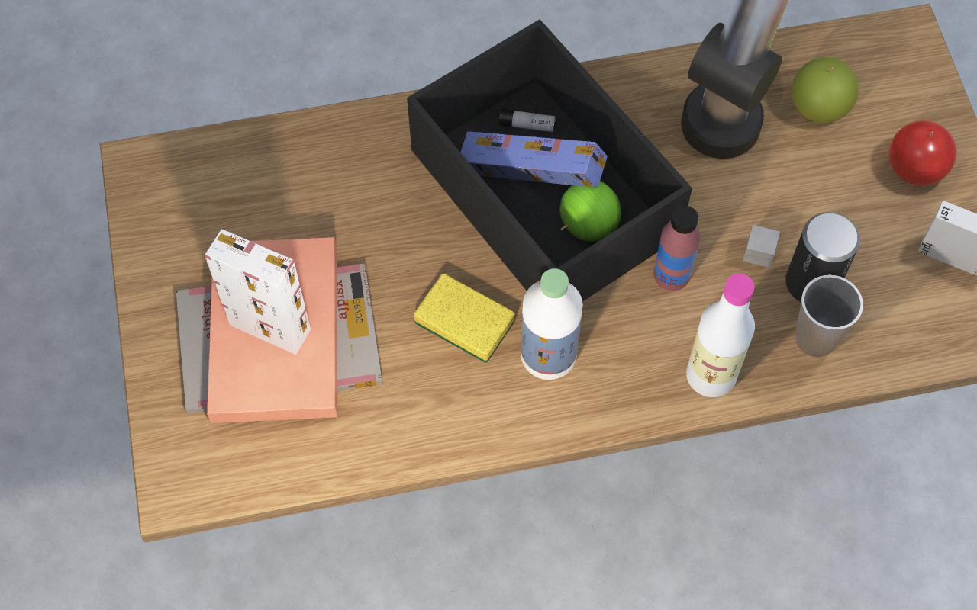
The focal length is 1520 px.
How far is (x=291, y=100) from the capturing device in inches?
112.60

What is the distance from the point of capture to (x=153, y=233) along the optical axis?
6.194 feet

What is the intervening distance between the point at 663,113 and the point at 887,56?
12.31 inches

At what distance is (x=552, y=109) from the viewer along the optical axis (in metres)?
1.965

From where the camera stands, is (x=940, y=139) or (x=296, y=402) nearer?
(x=296, y=402)

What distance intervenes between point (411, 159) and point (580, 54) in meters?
1.051

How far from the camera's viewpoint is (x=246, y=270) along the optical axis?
1617mm

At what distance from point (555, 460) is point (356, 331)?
28.3 centimetres

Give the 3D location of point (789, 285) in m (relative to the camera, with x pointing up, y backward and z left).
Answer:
(0.024, -1.836, -0.365)

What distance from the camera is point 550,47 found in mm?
1885

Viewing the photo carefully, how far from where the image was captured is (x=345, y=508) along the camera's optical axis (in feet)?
8.215

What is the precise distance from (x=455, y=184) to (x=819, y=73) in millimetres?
479

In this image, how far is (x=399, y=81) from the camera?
2878 mm

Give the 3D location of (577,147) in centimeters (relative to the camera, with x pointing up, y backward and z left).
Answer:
(18.8, -180.7, -10.6)

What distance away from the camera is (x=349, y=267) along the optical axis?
1852 mm

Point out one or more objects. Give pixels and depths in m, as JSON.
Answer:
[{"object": "can", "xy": [822, 251], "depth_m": 1.737}, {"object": "box", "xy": [535, 158], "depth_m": 1.828}]

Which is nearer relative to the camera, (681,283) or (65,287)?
(681,283)
